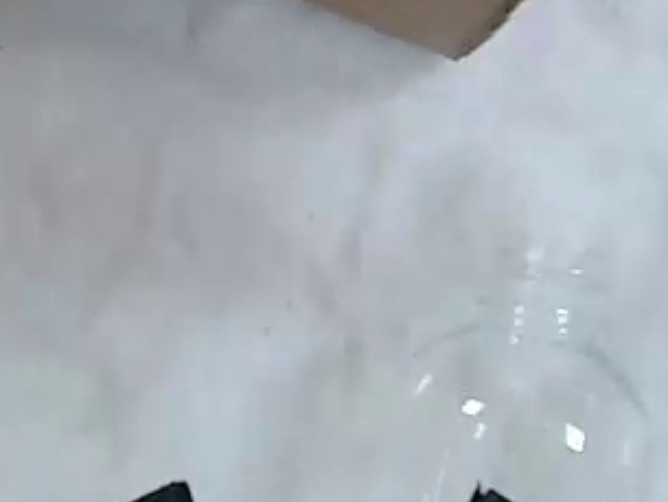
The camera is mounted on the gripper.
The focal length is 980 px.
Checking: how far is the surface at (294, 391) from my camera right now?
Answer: 7.0 inches
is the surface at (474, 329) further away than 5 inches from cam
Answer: yep
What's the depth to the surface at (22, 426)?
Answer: 6.8 inches
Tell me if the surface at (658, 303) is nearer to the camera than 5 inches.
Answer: nope
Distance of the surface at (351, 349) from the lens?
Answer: 7.1 inches
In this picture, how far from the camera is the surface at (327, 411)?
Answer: 7.1 inches
